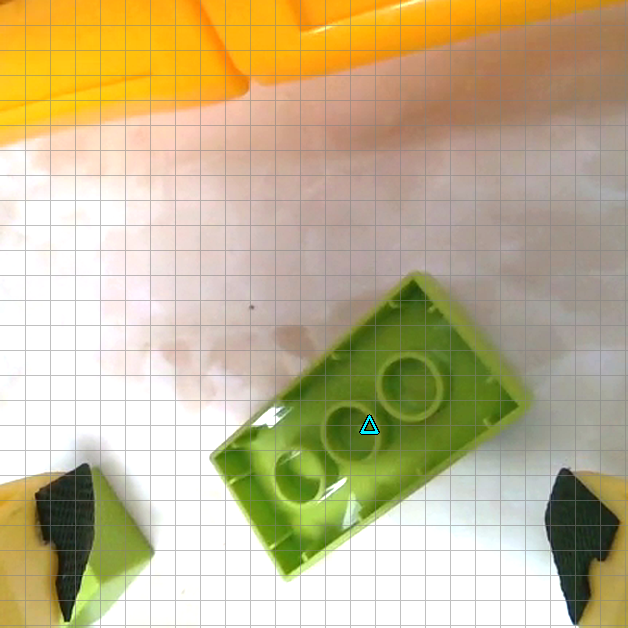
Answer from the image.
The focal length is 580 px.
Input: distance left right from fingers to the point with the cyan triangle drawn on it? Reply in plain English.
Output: My estimate is 1.0 centimeters to the right.
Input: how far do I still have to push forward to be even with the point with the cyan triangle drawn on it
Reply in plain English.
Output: I'd say 2.3 centimeters.
